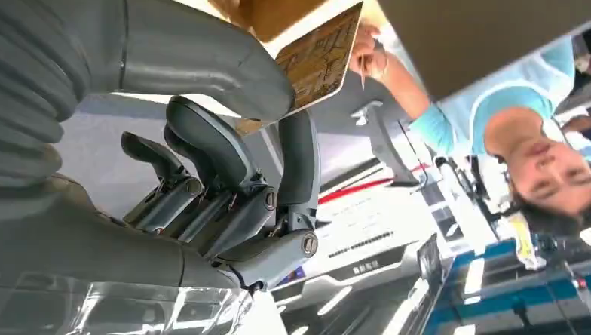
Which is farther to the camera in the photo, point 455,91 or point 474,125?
point 474,125

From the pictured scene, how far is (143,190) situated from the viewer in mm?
3086

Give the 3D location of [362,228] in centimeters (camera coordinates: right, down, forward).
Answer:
(157.8, 146.2, 779.0)

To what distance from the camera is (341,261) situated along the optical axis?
7.978 metres

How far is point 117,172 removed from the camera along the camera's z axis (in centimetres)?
249.9

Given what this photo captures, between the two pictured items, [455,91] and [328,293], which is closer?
[455,91]

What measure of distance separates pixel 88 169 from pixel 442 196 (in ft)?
22.200

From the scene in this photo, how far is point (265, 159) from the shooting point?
1.641m

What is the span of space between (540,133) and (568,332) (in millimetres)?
3325

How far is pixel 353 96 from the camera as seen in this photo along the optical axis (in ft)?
10.417

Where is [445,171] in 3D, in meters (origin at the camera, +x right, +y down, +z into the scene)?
(0.979, 0.027, 2.147)

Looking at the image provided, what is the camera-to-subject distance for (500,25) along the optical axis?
0.285 m

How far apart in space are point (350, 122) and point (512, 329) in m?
2.755

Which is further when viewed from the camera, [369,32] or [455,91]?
[369,32]

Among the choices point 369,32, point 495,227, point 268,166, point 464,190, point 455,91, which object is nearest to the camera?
point 455,91

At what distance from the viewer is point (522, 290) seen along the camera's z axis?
3.878 meters

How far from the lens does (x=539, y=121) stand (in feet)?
2.539

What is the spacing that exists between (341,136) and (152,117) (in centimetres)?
288.1

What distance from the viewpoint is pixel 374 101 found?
3.625m

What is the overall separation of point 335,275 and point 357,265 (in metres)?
0.653

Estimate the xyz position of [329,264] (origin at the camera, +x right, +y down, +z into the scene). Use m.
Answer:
(0.824, 2.405, 8.093)

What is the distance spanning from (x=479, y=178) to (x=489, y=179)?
68 millimetres

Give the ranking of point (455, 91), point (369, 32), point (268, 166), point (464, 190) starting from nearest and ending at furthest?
point (455, 91) → point (369, 32) → point (268, 166) → point (464, 190)
